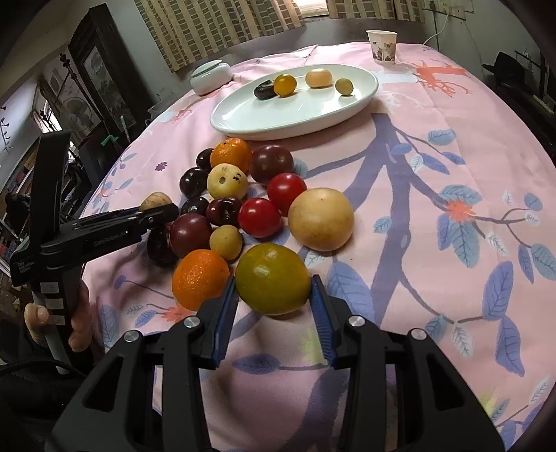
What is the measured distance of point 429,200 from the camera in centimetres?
13.7

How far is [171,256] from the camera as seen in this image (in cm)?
17.8

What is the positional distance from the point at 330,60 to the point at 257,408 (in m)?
0.641

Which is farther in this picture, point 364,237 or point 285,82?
point 285,82

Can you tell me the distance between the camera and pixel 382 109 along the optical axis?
0.740 feet

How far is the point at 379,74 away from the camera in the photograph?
11.59 inches

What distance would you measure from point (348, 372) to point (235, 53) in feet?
4.859

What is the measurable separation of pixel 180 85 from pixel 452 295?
1788 millimetres

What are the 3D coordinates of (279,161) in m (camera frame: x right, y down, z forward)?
(0.004, -0.056, 0.178)

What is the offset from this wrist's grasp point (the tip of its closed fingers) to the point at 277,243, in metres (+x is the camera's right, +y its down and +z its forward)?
(0.001, -0.024, 0.033)

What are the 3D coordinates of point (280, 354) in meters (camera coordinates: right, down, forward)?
(0.003, 0.073, 0.107)

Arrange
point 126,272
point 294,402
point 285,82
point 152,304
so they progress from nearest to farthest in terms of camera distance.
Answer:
point 294,402
point 152,304
point 126,272
point 285,82

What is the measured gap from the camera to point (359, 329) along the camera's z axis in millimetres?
69

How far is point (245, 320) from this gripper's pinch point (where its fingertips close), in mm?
33

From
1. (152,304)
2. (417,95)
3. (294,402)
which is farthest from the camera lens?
(417,95)

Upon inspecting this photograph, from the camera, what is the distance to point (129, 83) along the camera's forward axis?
1088mm

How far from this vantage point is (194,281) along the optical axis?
0.128m

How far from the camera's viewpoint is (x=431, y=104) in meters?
0.201

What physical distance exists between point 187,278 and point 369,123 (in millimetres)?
247

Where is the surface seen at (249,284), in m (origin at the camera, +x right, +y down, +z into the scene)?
(-0.013, 0.028, 0.102)

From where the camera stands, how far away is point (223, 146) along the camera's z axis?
0.210 m

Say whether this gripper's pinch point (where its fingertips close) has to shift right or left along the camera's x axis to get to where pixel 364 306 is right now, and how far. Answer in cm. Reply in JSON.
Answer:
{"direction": "right", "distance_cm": 5.3}

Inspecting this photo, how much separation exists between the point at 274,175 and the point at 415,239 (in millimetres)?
124

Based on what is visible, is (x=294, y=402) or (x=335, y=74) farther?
(x=335, y=74)

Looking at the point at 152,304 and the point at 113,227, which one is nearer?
the point at 113,227

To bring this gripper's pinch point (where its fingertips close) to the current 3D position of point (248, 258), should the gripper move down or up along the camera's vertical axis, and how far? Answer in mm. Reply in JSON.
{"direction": "up", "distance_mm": 21}

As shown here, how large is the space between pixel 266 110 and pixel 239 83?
0.963 ft
